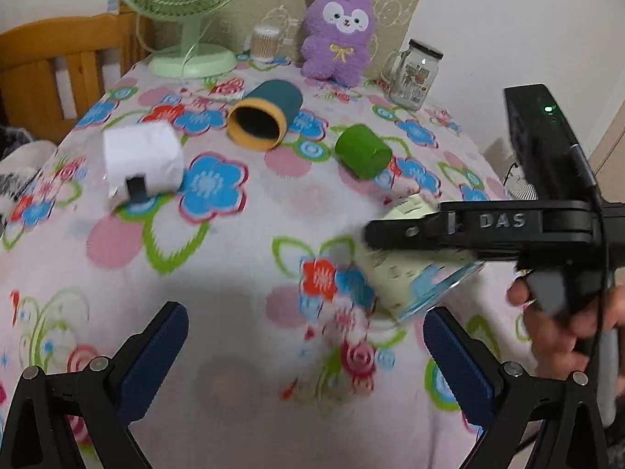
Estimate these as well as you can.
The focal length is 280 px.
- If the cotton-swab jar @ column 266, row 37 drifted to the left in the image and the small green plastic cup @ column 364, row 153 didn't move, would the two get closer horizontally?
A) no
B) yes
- A
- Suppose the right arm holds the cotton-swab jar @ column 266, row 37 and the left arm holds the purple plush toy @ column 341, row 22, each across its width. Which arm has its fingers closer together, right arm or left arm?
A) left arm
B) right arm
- B
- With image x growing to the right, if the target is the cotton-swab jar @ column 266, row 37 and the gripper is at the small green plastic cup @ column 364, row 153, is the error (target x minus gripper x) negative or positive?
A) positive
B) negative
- B
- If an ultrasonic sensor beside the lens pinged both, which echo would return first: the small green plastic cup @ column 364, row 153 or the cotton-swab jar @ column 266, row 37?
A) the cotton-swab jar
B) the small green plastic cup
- B
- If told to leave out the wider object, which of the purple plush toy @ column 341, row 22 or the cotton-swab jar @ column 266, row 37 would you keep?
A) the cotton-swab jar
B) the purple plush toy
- A
